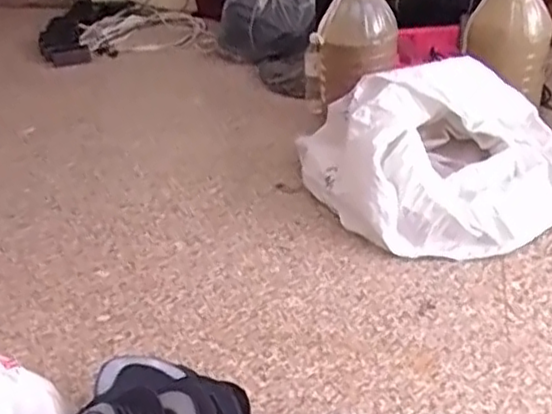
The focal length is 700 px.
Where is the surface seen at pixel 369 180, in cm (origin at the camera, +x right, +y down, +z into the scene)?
(18.3, -5.2, 135.9)

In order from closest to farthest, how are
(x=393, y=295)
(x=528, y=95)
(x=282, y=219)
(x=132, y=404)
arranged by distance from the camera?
(x=132, y=404)
(x=393, y=295)
(x=282, y=219)
(x=528, y=95)

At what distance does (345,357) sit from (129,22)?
1.297 meters

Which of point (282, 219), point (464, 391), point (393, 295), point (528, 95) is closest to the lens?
point (464, 391)

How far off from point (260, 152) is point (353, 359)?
58.1cm

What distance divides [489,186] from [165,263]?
66.1cm

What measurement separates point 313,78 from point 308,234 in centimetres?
47.7

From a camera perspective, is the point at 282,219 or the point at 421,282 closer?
the point at 421,282

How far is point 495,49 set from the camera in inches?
61.65

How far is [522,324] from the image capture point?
1.191m

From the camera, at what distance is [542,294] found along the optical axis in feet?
4.105

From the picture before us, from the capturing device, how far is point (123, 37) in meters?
2.042

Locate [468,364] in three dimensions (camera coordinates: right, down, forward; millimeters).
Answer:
(311, 255, 1126)

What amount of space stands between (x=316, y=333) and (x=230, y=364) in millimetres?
156

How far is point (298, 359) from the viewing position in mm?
1148

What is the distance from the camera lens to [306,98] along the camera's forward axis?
1798 millimetres

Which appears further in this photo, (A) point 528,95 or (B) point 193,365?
(A) point 528,95

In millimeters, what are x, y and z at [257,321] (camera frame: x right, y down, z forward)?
(-32, 200, 1218)

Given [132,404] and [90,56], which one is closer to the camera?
[132,404]

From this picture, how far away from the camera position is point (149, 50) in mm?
2045

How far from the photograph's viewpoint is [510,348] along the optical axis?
3.776 feet

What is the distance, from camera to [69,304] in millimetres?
1283

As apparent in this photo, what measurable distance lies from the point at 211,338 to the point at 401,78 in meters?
0.677
